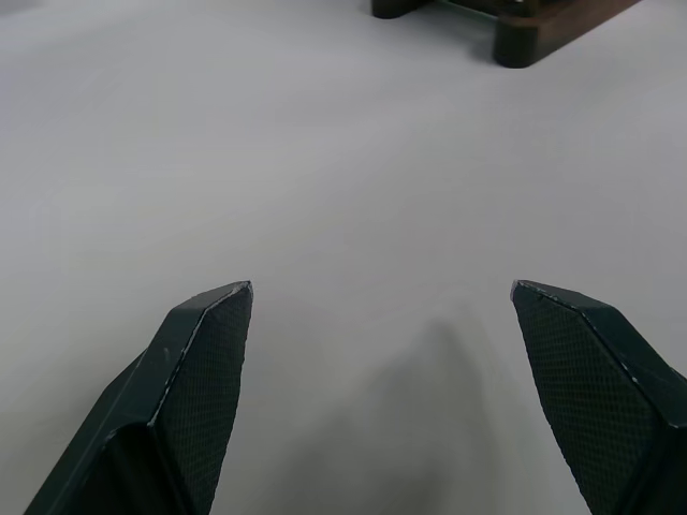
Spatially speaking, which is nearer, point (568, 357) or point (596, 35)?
point (568, 357)

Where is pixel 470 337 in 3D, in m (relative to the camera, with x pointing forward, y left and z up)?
(0.117, -0.035, -0.022)

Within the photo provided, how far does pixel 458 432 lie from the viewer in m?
0.101

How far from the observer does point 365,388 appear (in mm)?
111

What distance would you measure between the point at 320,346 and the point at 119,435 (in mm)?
68

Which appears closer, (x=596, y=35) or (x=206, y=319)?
(x=206, y=319)

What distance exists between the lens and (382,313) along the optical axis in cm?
12.5

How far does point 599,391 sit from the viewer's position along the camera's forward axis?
6.8 centimetres

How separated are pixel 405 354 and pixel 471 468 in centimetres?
3.2

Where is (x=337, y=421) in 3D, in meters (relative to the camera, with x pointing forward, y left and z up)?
(0.106, 0.001, -0.041)

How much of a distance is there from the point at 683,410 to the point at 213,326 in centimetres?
7.3

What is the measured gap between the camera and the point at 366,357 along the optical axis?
0.384 feet

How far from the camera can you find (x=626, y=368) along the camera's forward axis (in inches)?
2.47

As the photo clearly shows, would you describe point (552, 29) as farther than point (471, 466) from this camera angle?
Yes

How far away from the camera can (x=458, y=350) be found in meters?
0.115

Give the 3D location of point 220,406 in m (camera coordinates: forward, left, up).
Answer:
(0.077, 0.022, -0.027)

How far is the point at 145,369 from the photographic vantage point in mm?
63

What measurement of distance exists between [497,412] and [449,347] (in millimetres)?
21

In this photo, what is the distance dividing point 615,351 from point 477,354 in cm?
4.9

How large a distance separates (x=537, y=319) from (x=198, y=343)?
68 millimetres

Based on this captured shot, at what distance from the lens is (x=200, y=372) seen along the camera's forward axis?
0.228 ft

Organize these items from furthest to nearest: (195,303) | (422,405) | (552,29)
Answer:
(552,29) > (422,405) > (195,303)

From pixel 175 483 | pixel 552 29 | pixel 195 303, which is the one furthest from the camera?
pixel 552 29
